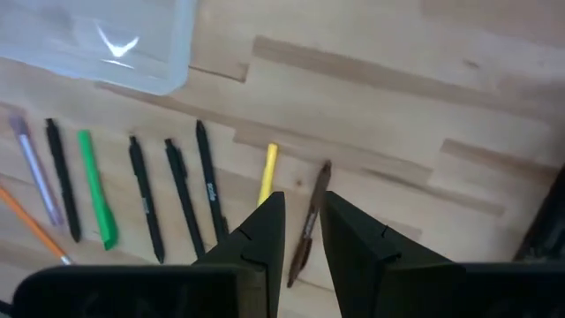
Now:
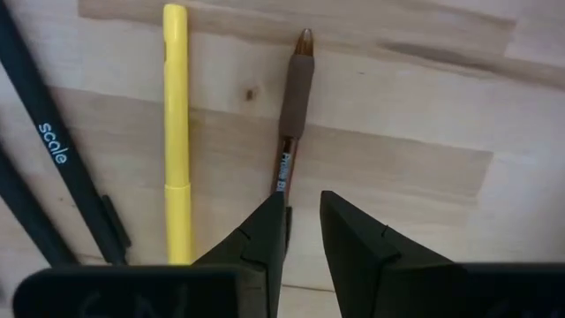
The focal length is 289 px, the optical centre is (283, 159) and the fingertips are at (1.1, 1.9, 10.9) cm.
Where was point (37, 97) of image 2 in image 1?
[209, 172]
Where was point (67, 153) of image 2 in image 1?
[215, 196]
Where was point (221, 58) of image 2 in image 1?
[289, 166]
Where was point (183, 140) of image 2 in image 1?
[266, 196]
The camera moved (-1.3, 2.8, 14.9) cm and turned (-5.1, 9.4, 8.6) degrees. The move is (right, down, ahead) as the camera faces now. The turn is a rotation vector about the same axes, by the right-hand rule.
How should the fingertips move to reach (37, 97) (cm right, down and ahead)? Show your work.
Same point in image 1: (209, 172)
Lens distortion: small
Without the rotation = (209, 172) rotated by (5.1, -9.4, -8.6) degrees = (157, 162)
Parallax in x = 157 - 37 = 120 px
Pixels from centre = 157 - 283 = -126 px
Depth = (focal length * move right - pixels from centre * move ahead) / parallax = (289 * (-1.3) - (-126) * 14.9) / 120 = (-375.7 - (-1877.4)) / 120 = 1501.7 / 120 = 12.5 cm
Right of the camera: about -10.8 cm
Down from the camera: about -2.7 cm
From the fingertips = (right, down, depth) - fingertips = (-10.8, -2.7, 12.5) - (1.1, 1.9, 10.9) = (-11.9, -4.6, 1.6) cm
Would closing now pinch that exact spot? no
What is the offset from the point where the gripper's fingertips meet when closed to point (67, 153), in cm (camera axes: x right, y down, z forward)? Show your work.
Same point in image 1: (215, 196)
Lens distortion: small
Without the rotation = (215, 196) rotated by (5.1, -9.4, -8.6) degrees = (168, 185)
Parallax in x = 168 - 67 = 101 px
Pixels from centre = 168 - 283 = -115 px
Depth = (focal length * move right - pixels from centre * move ahead) / parallax = (289 * (-1.3) - (-115) * 14.9) / 101 = (-375.7 - (-1713.5)) / 101 = 1337.8 / 101 = 13.2 cm
Right of the camera = (x - centre x) * depth / focal length = (67 - 283) * 13.2 / 289 = -9.9 cm
Down from the camera = (y - centre y) * depth / focal length = (153 - 159) * 13.2 / 289 = -0.3 cm
From the fingertips = (right, down, depth) - fingertips = (-9.9, -0.3, 13.2) - (1.1, 1.9, 10.9) = (-11.0, -2.2, 2.3) cm
Would closing now pinch that exact spot? no
